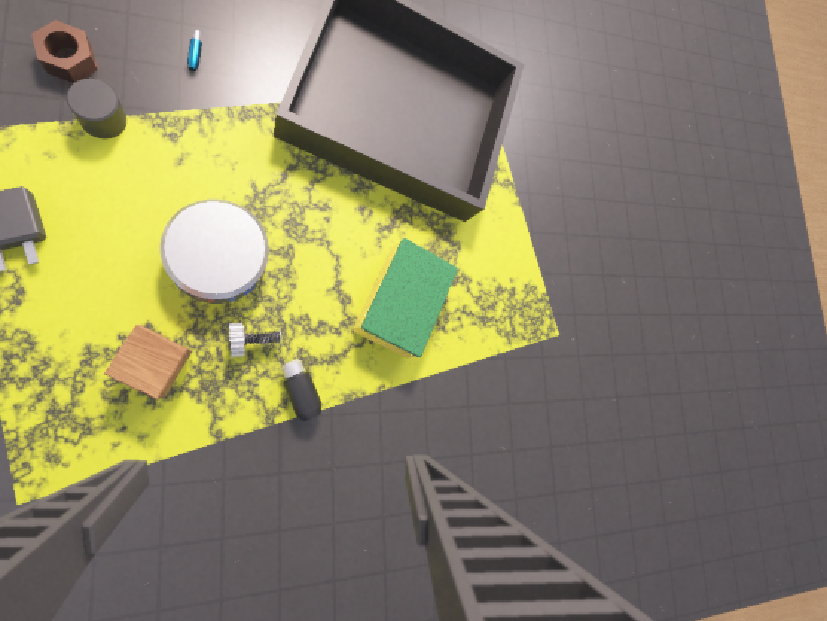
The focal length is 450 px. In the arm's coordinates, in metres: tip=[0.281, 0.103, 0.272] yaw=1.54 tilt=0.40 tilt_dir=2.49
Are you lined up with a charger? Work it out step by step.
Charger: pixel (3, 224)
Spot straight below the gripper: (251, 395)
Error right in the picture ≈ -0.187 m
Error up in the picture ≈ 0.133 m
Picture right, in the arm's axes = (cos(yaw), sin(yaw)) = (cos(1.54), sin(1.54)) = (0.031, 1.000)
Picture up, in the arm's axes = (-sin(yaw), cos(yaw)) = (-1.000, 0.031)
Move = error right * picture right + error up * picture up = -0.187 * (0.031, 1.000) + 0.133 * (-1.000, 0.031) = (-0.139, -0.183) m
Target = tip + move = (0.281, 0.103) + (-0.139, -0.183) = (0.142, -0.080) m
Distance to move = sqrt((-0.139)^2 + (-0.183)^2) = 0.230 m
Lined up (within 0.02 m)? 0.230 >= 0.02, so no
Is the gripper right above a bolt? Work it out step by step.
Bolt: pixel (249, 340)
Spot straight below the gripper: (251, 395)
Error right in the picture ≈ -0.003 m
Error up in the picture ≈ 0.047 m
Picture right, in the arm's axes = (cos(yaw), sin(yaw)) = (cos(1.54), sin(1.54)) = (0.031, 1.000)
Picture up, in the arm's axes = (-sin(yaw), cos(yaw)) = (-1.000, 0.031)
Move = error right * picture right + error up * picture up = -0.003 * (0.031, 1.000) + 0.047 * (-1.000, 0.031) = (-0.047, -0.002) m
Target = tip + move = (0.281, 0.103) + (-0.047, -0.002) = (0.234, 0.101) m
Distance to move = sqrt((-0.047)^2 + (-0.002)^2) = 0.047 m
Lined up (within 0.02 m)? 0.047 >= 0.02, so no
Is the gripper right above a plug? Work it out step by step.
Plug: pixel (301, 390)
Spot straight below the gripper: (251, 395)
Error right in the picture ≈ 0.040 m
Error up in the picture ≈ 0.004 m
Picture right, in the arm's axes = (cos(yaw), sin(yaw)) = (cos(1.54), sin(1.54)) = (0.031, 1.000)
Picture up, in the arm's axes = (-sin(yaw), cos(yaw)) = (-1.000, 0.031)
Move = error right * picture right + error up * picture up = 0.040 * (0.031, 1.000) + 0.004 * (-1.000, 0.031) = (-0.003, 0.040) m
Target = tip + move = (0.281, 0.103) + (-0.003, 0.040) = (0.278, 0.143) m
Distance to move = sqrt((-0.003)^2 + 0.040^2) = 0.040 m
Lined up (within 0.02 m)? 0.040 >= 0.02, so no
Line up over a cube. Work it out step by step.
Cube: pixel (147, 362)
Spot straight below the gripper: (251, 395)
Error right in the picture ≈ -0.076 m
Error up in the picture ≈ 0.029 m
Picture right, in the arm's axes = (cos(yaw), sin(yaw)) = (cos(1.54), sin(1.54)) = (0.031, 1.000)
Picture up, in the arm's axes = (-sin(yaw), cos(yaw)) = (-1.000, 0.031)
Move = error right * picture right + error up * picture up = -0.076 * (0.031, 1.000) + 0.029 * (-1.000, 0.031) = (-0.031, -0.075) m
Target = tip + move = (0.281, 0.103) + (-0.031, -0.075) = (0.250, 0.028) m
Distance to move = sqrt((-0.031)^2 + (-0.075)^2) = 0.081 m
Already lined up (within 0.02 m)? 0.081 >= 0.02, so no
